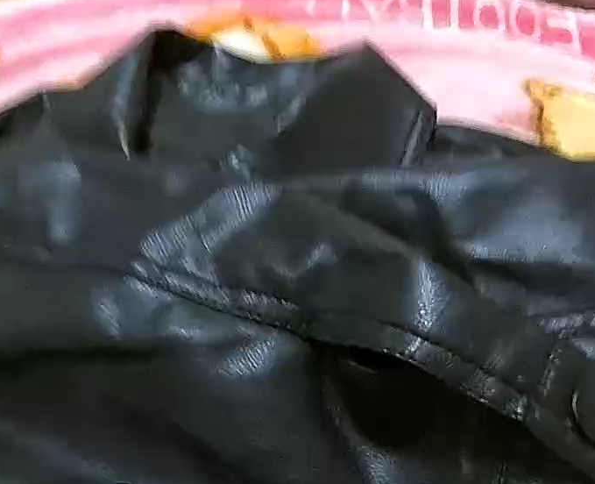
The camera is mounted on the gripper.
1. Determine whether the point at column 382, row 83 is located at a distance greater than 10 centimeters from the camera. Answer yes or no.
yes
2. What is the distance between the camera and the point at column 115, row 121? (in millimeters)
247 millimeters
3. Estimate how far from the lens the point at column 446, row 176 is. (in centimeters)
17.2 centimeters
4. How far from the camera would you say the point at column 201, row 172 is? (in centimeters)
18.1 centimeters
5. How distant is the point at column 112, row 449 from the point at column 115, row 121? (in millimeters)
173 millimeters
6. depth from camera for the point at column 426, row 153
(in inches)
9.0 inches
